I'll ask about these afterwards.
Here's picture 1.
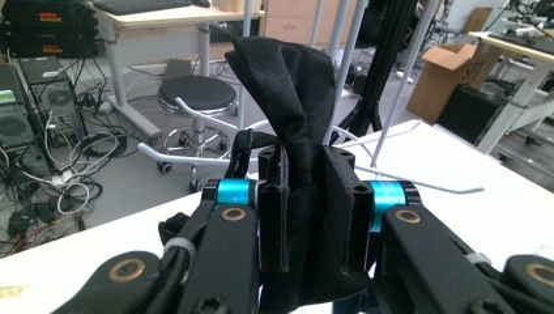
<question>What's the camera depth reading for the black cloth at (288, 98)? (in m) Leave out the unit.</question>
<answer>0.09</answer>
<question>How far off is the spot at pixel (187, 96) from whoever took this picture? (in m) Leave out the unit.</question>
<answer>1.12</answer>
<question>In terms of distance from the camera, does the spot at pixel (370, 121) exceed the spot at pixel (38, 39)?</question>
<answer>No</answer>
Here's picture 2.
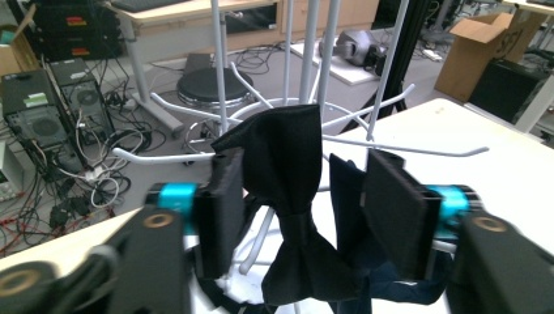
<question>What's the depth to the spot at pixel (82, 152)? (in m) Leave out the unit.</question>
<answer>1.33</answer>
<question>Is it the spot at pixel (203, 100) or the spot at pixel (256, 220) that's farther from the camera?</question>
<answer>spot at pixel (203, 100)</answer>
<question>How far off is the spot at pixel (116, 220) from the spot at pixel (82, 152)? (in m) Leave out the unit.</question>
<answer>1.18</answer>
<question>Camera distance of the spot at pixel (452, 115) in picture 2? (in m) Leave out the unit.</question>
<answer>0.65</answer>
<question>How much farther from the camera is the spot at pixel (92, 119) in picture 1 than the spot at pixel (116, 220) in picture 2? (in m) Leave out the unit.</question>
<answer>1.18</answer>
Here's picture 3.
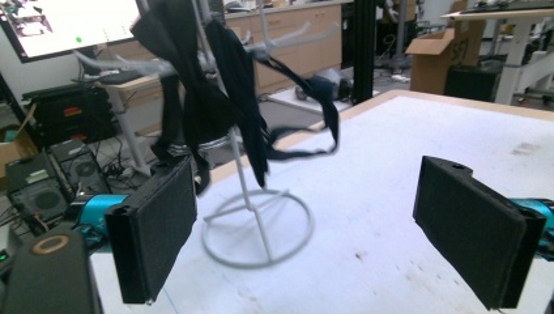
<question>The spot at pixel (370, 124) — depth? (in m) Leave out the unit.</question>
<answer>0.58</answer>
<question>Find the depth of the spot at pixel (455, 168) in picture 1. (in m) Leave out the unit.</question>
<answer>0.59</answer>
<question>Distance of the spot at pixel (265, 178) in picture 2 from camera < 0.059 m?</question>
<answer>No</answer>
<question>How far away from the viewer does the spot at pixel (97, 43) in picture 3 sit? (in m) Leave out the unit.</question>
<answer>1.40</answer>
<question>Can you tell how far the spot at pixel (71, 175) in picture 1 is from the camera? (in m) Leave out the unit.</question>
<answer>1.20</answer>
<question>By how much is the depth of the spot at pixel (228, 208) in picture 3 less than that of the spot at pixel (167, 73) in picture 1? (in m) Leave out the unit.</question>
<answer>1.78</answer>
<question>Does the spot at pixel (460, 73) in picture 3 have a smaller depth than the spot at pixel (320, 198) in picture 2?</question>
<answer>No</answer>
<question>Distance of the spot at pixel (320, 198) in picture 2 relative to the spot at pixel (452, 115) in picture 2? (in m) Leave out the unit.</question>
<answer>0.45</answer>
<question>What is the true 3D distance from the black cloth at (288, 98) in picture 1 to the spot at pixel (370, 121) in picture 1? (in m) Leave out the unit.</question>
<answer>1.61</answer>
